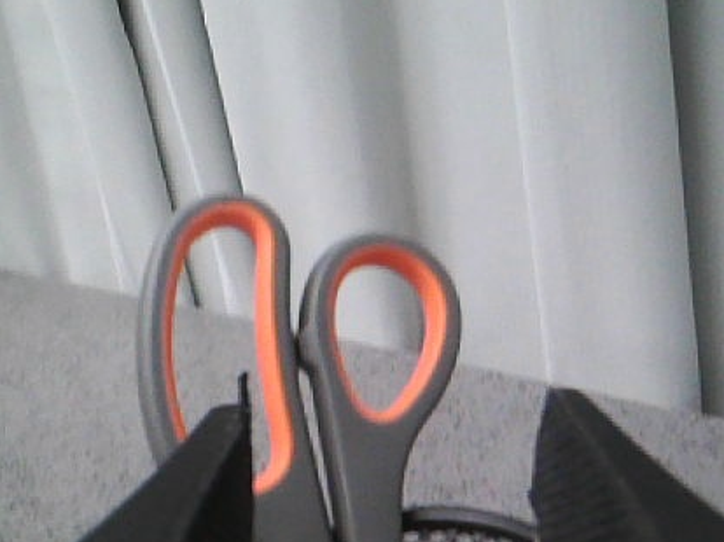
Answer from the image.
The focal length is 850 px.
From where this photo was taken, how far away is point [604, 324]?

399mm

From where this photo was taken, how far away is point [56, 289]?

659mm

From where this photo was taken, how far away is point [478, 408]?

414mm

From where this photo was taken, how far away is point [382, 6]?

450mm

